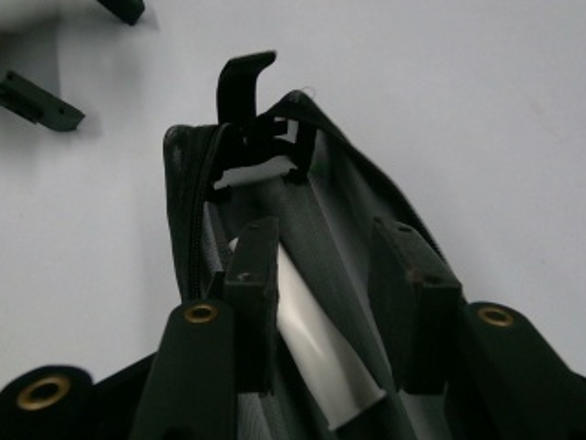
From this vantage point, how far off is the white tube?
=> 7 in.
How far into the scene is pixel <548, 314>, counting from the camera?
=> 7 in.
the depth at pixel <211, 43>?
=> 10 in.
